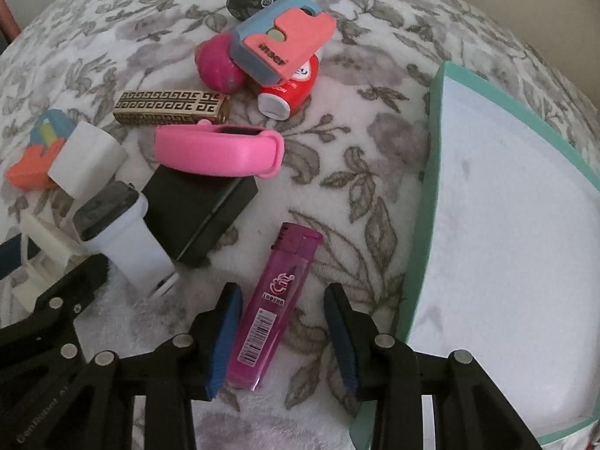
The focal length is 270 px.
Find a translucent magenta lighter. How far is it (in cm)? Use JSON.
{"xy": [279, 286], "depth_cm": 11.6}
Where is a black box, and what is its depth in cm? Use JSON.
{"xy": [192, 211], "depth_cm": 10.9}
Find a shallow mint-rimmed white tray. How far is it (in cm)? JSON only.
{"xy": [488, 225], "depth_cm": 12.9}
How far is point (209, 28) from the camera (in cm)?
18.8
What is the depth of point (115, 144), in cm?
13.1
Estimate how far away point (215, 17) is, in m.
0.193
